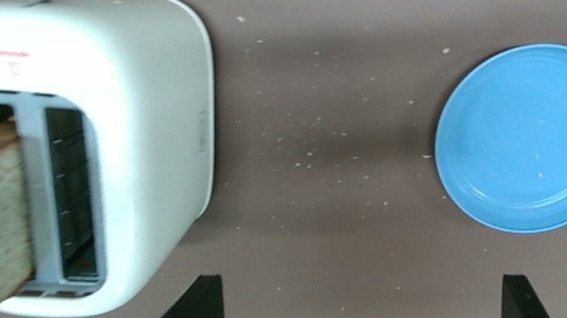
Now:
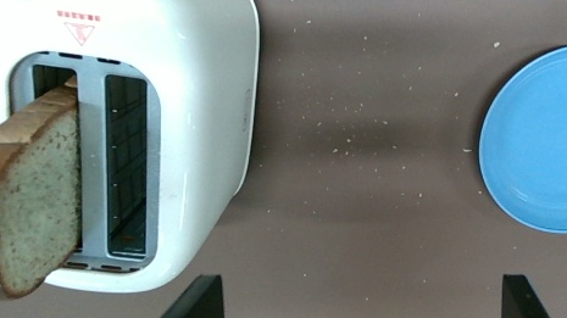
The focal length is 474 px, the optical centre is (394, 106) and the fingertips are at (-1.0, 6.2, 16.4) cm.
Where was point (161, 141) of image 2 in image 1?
[101, 168]
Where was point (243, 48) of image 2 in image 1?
[190, 71]
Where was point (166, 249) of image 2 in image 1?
[118, 271]
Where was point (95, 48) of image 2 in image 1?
[27, 83]
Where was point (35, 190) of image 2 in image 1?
out of view
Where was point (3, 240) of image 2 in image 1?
out of view
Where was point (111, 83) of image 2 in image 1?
[54, 115]
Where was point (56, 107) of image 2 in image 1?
out of view
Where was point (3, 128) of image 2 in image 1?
out of view
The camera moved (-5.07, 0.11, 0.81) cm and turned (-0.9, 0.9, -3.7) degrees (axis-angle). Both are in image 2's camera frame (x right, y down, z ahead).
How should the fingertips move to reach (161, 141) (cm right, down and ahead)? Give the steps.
In image 1: (101, 168)
Lens distortion: small
With the camera's turn undone = (101, 168) rotated by (0.9, -0.9, 3.7) degrees = (88, 142)
Disparity in x = 88 − 161 = -73 px
Pixels from centre = 88 − 394 = -306 px
Depth = (focal length × move right − pixels from centre × move ahead) ÷ disparity = (474 × (-5.07) − (-306) × 0.81) ÷ (-73) = (-2403.18 − (-247.86)) ÷ (-73) = -2155.32 ÷ (-73) = 29.5 cm
Right of the camera = (x − centre x) × depth ÷ focal length = (161 − 394) × 29.5 ÷ 474 = -14.5 cm
Down from the camera = (y − centre y) × depth ÷ focal length = (141 − 106) × 29.5 ÷ 474 = 2.2 cm
From the fingertips = (right, down, depth) − fingertips = (-14.5, 2.2, 29.5) − (-1.0, 6.2, 16.4) = (-13.5, -4.0, 13.1) cm
Between the fingers? no
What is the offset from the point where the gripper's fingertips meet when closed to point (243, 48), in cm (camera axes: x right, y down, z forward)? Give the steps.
In image 1: (190, 71)
Lens distortion: small
With the camera's turn undone = (190, 71) rotated by (0.9, -0.9, 3.7) degrees = (184, 50)
Disparity in x = 184 − 243 = -59 px
Pixels from centre = 184 − 394 = -210 px
Depth = (focal length × move right − pixels from centre × move ahead) ÷ disparity = (474 × (-5.07) − (-210) × 0.81) ÷ (-59) = (-2403.18 − (-170.1)) ÷ (-59) = -2233.08 ÷ (-59) = 37.8 cm
Right of the camera = (x − centre x) × depth ÷ focal length = (243 − 394) × 37.8 ÷ 474 = -12.0 cm
Down from the camera = (y − centre y) × depth ÷ focal length = (48 − 106) × 37.8 ÷ 474 = -4.6 cm
From the fingertips = (right, down, depth) − fingertips = (-12.0, -4.6, 37.8) − (-1.0, 6.2, 16.4) = (-11.0, -10.8, 21.4) cm
Between the fingers? no
